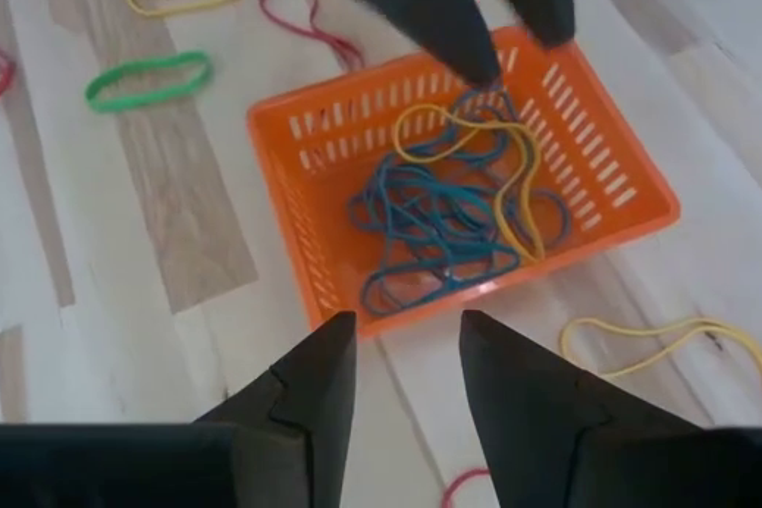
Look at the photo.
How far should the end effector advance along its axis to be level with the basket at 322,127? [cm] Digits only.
14.1
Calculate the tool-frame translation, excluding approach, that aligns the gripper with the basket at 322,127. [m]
left by 0.032 / up by 0.029
